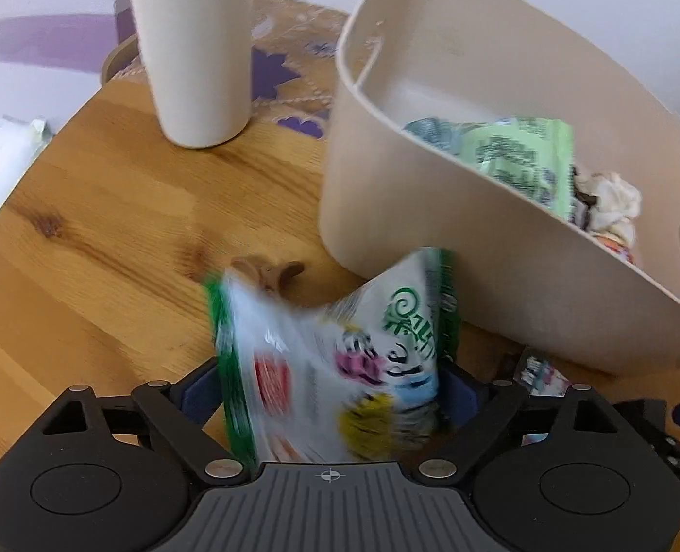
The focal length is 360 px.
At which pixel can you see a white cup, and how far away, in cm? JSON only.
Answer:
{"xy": [194, 51], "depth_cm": 15.5}

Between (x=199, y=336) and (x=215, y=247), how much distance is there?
0.051 metres

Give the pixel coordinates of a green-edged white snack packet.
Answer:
(332, 372)

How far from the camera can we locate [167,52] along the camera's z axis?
0.497 ft

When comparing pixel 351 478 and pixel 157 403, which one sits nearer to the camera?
pixel 351 478

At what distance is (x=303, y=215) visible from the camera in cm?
20.6

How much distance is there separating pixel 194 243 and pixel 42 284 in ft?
0.369

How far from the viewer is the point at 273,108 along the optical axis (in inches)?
9.50

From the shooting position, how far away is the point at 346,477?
2.34 inches

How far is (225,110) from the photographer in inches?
7.99

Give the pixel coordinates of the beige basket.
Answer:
(430, 231)

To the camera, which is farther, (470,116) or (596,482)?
(470,116)

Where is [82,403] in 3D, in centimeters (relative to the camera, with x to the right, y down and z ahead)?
(-6.9, 3.3, 7.4)

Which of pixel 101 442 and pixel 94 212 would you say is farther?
pixel 94 212

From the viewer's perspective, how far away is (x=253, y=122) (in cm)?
23.3

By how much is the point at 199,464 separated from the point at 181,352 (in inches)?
4.72

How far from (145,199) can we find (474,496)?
22.8 cm

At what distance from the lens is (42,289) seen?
171mm

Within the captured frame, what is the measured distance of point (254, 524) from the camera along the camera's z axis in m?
0.046

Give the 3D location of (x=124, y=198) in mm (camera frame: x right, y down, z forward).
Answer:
(-140, -52, 200)
